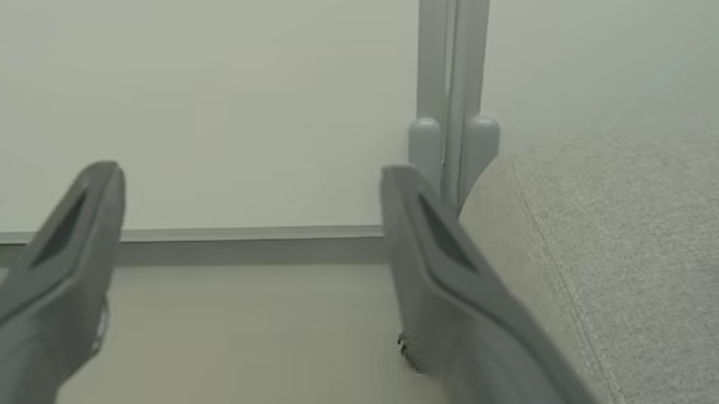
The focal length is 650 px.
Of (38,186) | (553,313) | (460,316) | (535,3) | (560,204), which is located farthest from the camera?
(38,186)

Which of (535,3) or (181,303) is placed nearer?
(535,3)

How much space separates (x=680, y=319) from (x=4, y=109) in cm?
77.7

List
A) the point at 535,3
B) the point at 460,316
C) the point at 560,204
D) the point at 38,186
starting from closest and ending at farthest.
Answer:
the point at 460,316, the point at 560,204, the point at 535,3, the point at 38,186

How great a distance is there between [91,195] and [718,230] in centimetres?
40.1

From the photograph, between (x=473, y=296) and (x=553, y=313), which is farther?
(x=553, y=313)

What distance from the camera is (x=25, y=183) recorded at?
84.8 cm

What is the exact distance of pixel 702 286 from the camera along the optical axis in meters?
0.381

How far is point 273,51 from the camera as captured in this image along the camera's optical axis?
2.544 ft

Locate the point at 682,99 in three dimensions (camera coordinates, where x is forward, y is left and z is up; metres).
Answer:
(0.836, -0.374, 0.124)

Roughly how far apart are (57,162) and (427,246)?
0.852m

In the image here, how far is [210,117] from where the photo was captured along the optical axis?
2.674ft

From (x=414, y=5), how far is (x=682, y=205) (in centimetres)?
41.4

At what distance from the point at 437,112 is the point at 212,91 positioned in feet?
0.929

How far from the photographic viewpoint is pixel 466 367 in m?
0.082

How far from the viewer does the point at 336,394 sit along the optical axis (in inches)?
29.98

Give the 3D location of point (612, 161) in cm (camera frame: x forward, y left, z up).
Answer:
(50.0, -17.6, 3.1)

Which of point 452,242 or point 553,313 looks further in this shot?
point 553,313

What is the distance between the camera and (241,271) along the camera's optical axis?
0.942 meters

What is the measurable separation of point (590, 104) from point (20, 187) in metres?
0.759

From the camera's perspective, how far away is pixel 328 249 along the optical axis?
0.977 meters

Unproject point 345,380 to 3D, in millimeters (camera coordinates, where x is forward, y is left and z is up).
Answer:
(779, 20, -205)

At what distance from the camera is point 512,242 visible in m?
0.479
